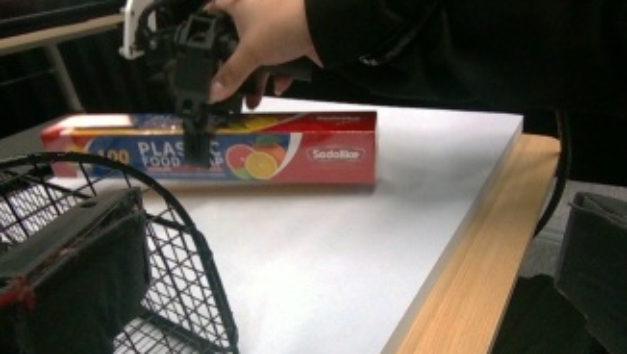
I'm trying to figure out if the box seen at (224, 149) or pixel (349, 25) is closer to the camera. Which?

pixel (349, 25)

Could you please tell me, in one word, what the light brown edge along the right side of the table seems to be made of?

Wood

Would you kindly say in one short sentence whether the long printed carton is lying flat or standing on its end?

The carton is lying flat on its long side.

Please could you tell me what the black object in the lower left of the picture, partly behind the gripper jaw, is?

A black wire mesh basket

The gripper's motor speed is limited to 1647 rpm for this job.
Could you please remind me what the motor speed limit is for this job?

1647 rpm

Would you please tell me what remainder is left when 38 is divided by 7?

The remainder is 3.

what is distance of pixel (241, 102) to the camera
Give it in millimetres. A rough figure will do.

407

